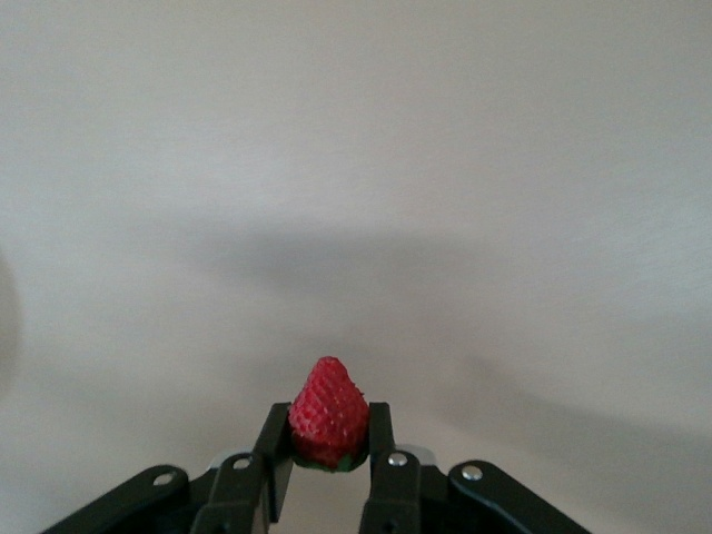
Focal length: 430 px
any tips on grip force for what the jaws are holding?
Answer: Grip gently, it bruises easily.
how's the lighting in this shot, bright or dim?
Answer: It's fairly dim, with soft shadows on the pale surface.
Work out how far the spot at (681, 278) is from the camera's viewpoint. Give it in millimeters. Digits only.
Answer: 198
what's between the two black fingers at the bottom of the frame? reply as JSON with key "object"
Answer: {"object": "strawberry"}
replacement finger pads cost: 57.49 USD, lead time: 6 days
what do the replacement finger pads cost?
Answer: 57.49 USD
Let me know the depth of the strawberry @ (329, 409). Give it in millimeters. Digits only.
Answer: 141
